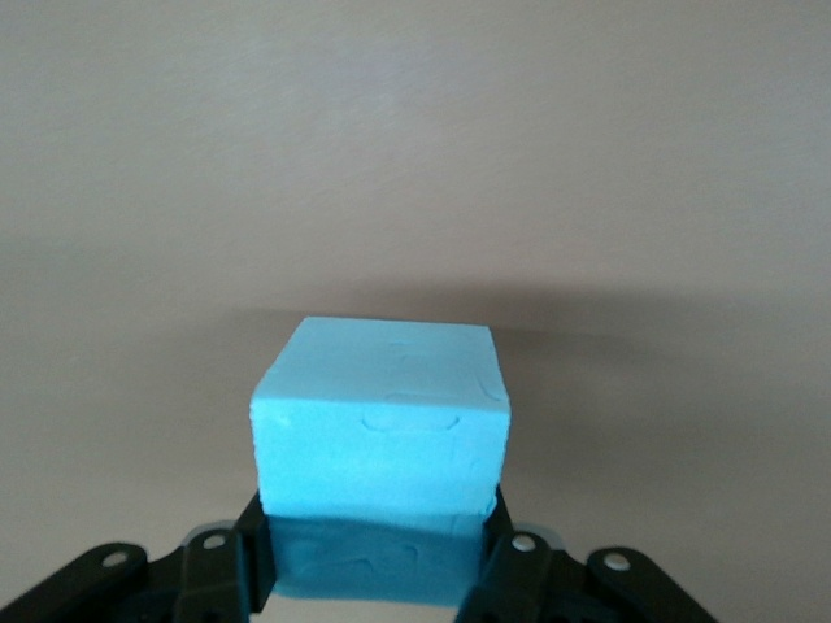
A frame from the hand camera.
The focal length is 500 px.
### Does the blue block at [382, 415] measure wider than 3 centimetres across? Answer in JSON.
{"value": true}

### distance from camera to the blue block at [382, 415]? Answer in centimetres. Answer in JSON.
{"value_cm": 11.6}

